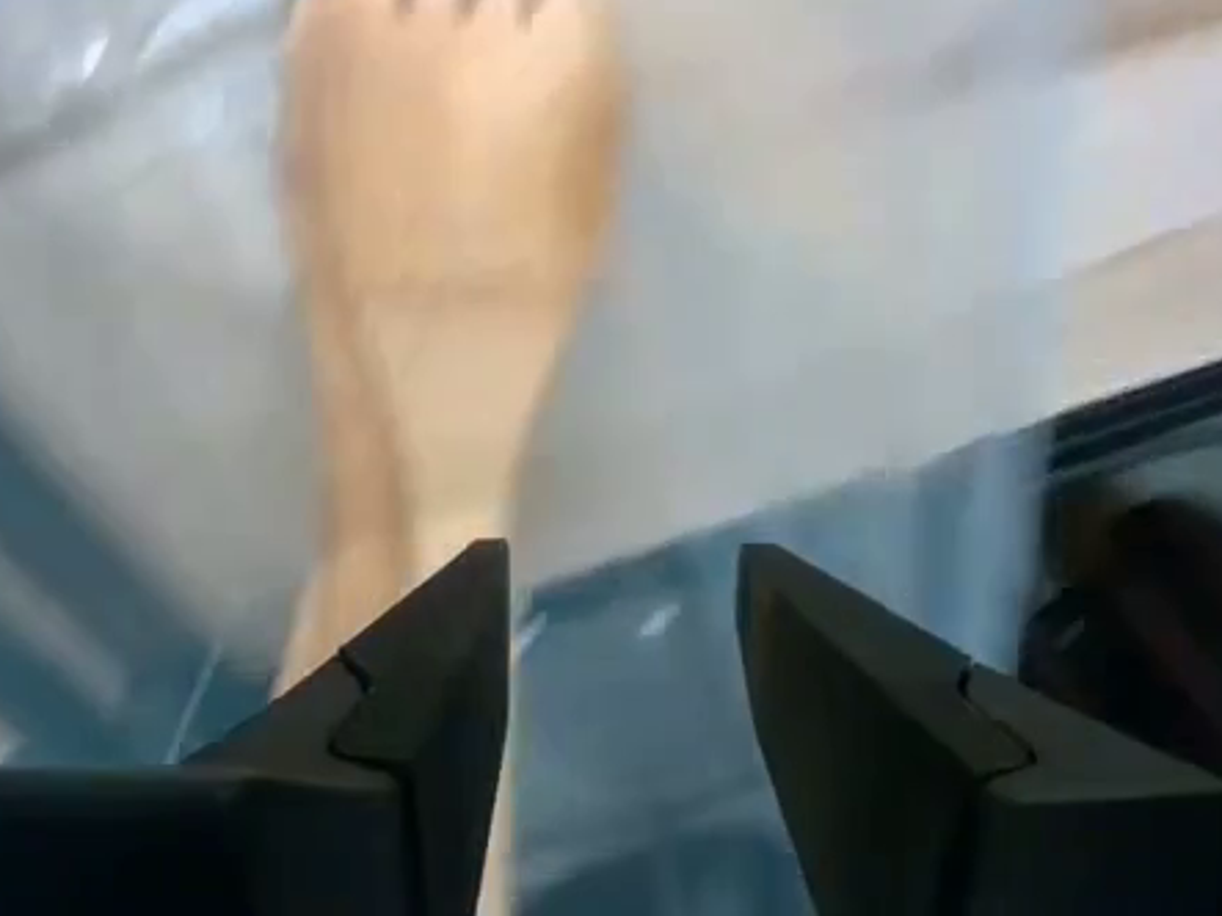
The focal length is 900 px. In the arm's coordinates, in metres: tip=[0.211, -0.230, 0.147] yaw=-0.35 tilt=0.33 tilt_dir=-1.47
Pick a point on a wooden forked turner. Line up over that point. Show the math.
Wooden forked turner: at (442, 230)
Spot straight below the gripper: (505, 201)
Gap right in the picture ≈ -0.015 m
Gap up in the picture ≈ -0.005 m
Picture right, in the arm's axes = (cos(yaw), sin(yaw)) = (cos(-0.35), sin(-0.35)) = (0.939, -0.343)
Picture up, in the arm's axes = (-sin(yaw), cos(yaw)) = (0.343, 0.939)
Move = gap right * picture right + gap up * picture up = -0.015 * (0.939, -0.343) + (-0.005) * (0.343, 0.939) = (-0.016, 0.000) m
Target = tip + move = (0.211, -0.230) + (-0.016, 0.000) = (0.195, -0.230) m
Distance to move = sqrt((-0.016)^2 + 0.000^2) = 0.016 m
Lined up before moving (within 0.02 m)? 0.016 < 0.02, so yes
